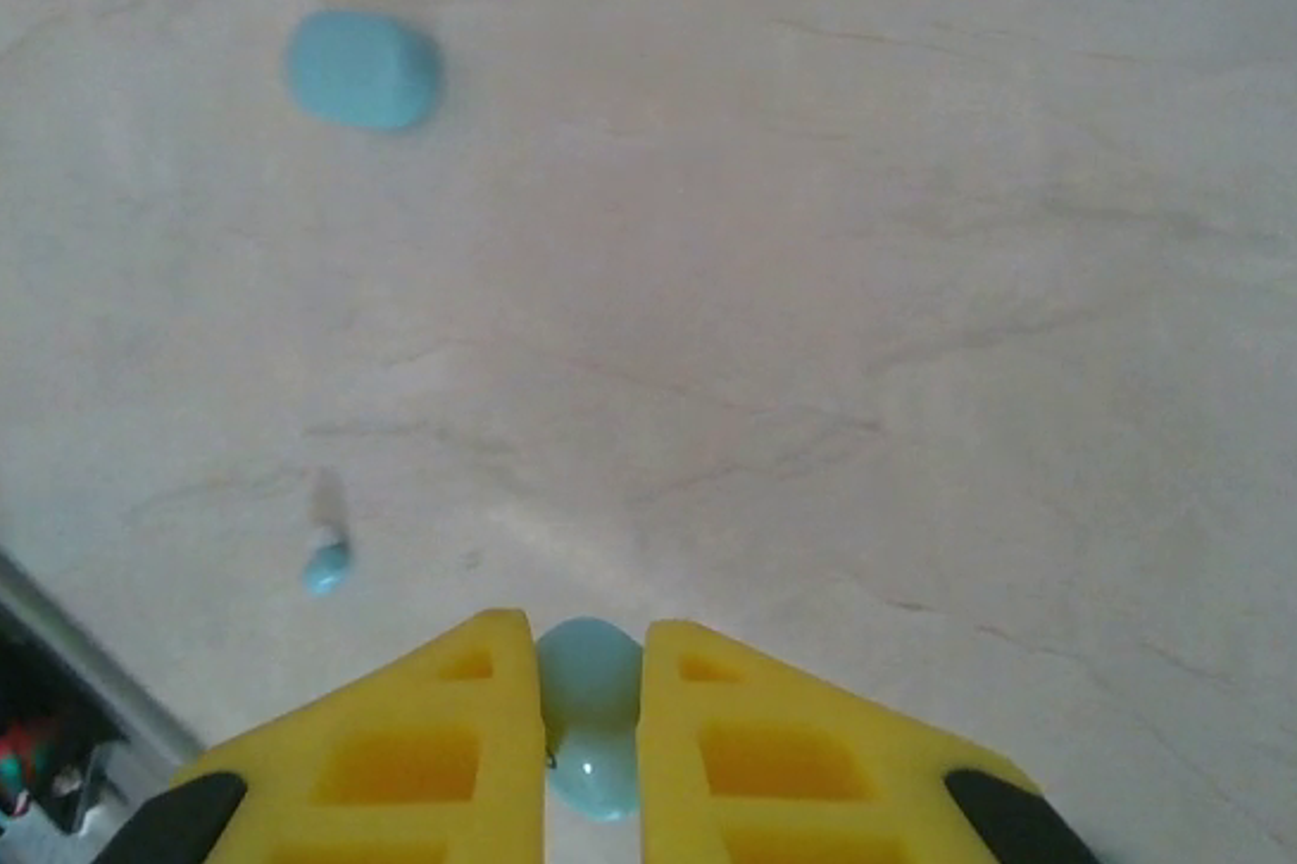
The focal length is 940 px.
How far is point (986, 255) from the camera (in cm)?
26.4
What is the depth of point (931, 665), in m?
0.276
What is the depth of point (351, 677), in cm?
38.8
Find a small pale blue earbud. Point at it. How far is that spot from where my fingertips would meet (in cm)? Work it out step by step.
Where the fingertips would meet: at (591, 672), depth: about 9.3 cm
Small pale blue earbud: at (593, 722), depth: about 9.2 cm
Ahead = object depth - fingertip depth = 9.2 - 9.3 = -0.1 cm
Right of the fingertips: about 0.0 cm
Down from the fingertips: about 0.5 cm
Distance = sqrt(ahead^2 + right^2 + down^2) = sqrt((-0.1)^2 + 0.0^2 + 0.5^2) = 0.5 cm
